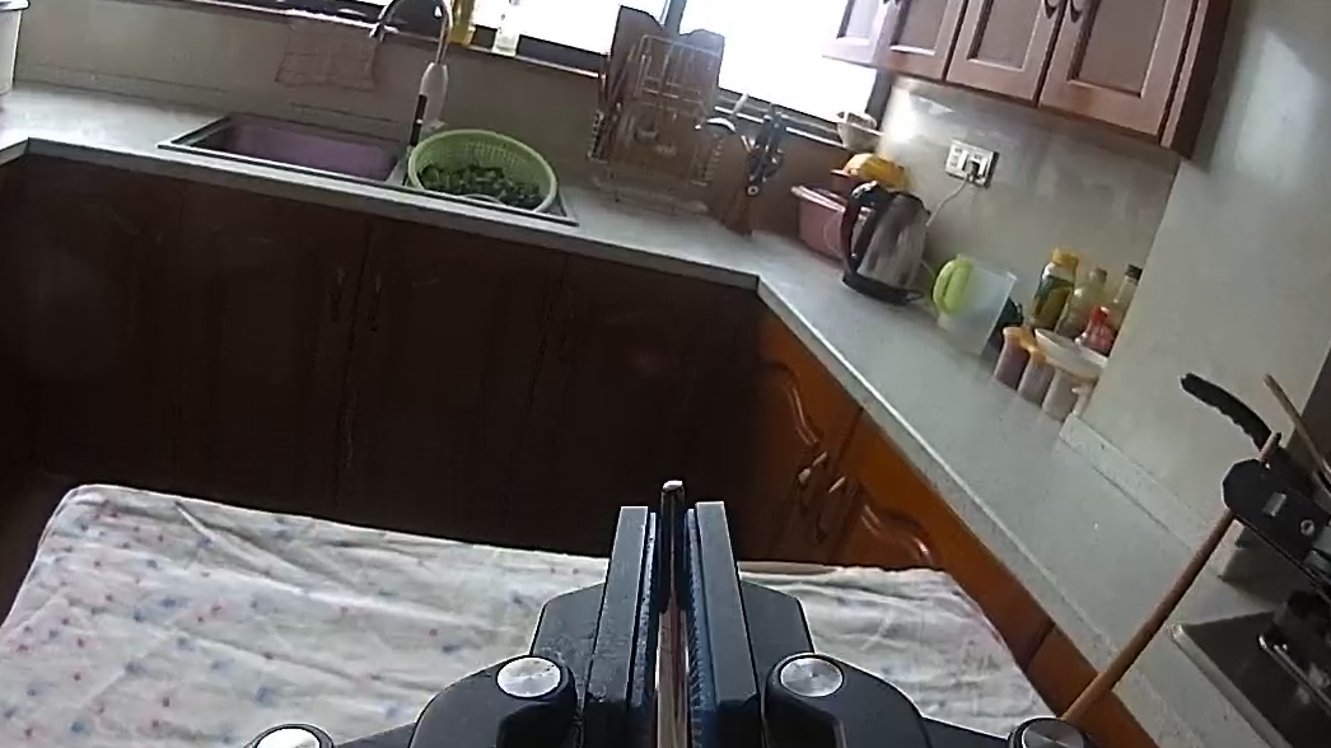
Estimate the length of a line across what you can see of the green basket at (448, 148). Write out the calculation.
True size ≈ 31.0 cm
Edges: (410, 154), (557, 179)
Size in the image = sqrt((557 - 410)^2 + (179 - 154)^2) = 149 px
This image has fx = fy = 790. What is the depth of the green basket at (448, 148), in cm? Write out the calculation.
Depth = focal length * true size / size in the image = 790 * 31.0 / 149 = 164.4 cm
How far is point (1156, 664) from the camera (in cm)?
55.9
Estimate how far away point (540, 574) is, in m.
0.575
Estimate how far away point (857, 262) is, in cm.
158.7
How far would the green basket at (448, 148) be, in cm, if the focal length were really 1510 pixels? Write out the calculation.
Depth = focal length * true size / size in the image = 1510 * 31.0 / 149 = 314.2 cm
